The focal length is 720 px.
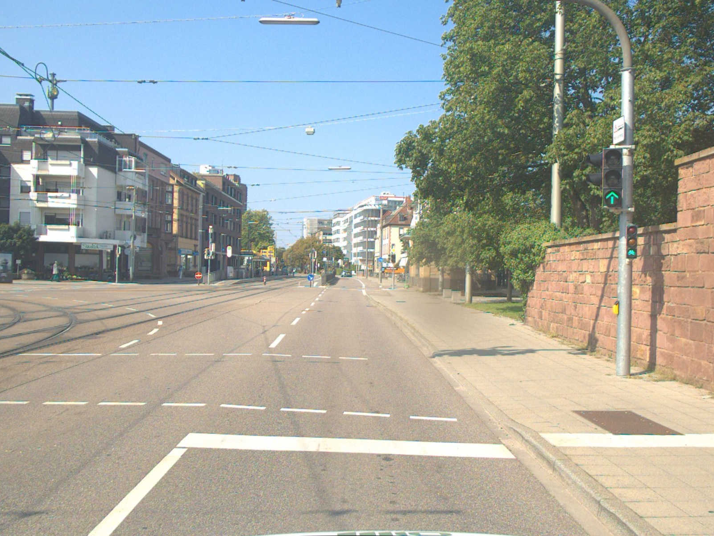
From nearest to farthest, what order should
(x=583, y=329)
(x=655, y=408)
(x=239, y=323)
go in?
(x=655, y=408) → (x=583, y=329) → (x=239, y=323)

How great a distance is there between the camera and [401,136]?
78.3ft

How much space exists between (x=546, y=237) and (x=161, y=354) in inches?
374

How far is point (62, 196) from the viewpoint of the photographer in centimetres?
6432

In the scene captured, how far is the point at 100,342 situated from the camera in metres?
15.1

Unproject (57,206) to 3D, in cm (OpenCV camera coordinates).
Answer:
(-2682, -525, 6444)

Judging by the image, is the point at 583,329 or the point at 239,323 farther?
the point at 239,323

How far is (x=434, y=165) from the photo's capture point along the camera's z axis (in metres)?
24.1

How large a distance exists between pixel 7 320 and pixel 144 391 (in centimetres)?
1377

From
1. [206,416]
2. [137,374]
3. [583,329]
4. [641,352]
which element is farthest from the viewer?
[583,329]

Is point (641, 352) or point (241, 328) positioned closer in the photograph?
point (641, 352)

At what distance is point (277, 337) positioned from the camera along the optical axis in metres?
16.0

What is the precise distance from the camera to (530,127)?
21.7 m

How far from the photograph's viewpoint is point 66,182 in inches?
2607

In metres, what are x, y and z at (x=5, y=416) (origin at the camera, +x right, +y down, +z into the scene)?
(-3.59, 1.44, 7.36)

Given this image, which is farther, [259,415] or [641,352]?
[641,352]

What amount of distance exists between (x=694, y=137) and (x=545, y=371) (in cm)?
787

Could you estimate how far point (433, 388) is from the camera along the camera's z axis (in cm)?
971

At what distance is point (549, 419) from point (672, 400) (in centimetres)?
186

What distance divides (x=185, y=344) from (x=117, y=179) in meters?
61.2

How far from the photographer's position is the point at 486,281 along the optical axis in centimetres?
5458

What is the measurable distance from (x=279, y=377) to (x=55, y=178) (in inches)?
2472

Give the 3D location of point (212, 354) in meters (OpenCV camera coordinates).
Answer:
(-2.54, 1.44, 12.68)
